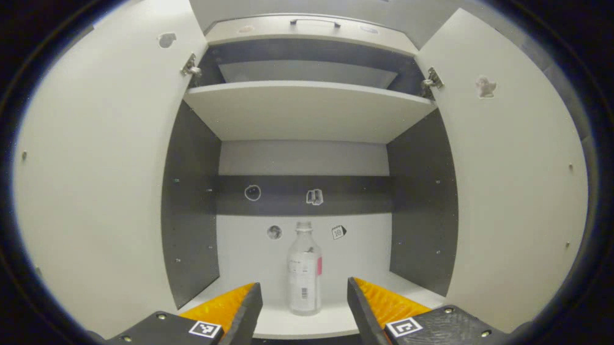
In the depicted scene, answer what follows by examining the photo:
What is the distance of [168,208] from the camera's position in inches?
10.26

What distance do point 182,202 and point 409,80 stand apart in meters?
0.625

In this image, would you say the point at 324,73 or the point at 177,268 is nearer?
the point at 177,268

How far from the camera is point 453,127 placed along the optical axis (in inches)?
11.71

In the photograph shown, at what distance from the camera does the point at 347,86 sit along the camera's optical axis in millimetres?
337

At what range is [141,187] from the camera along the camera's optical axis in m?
0.184

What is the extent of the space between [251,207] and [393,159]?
45.7 cm

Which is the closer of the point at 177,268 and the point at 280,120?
the point at 177,268

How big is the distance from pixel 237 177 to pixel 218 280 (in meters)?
0.354

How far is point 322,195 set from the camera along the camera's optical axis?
558 mm

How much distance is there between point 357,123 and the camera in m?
0.476

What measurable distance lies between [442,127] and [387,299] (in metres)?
0.393

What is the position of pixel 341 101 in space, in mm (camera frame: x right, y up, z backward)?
(73, 167, -379)

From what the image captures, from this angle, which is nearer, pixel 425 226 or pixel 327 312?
pixel 327 312

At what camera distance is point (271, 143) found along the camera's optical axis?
1.924 ft

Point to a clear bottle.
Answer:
[304, 269]

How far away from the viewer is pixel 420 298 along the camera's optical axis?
0.289 m

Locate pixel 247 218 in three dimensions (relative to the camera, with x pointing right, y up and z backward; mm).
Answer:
(-171, -147, -525)
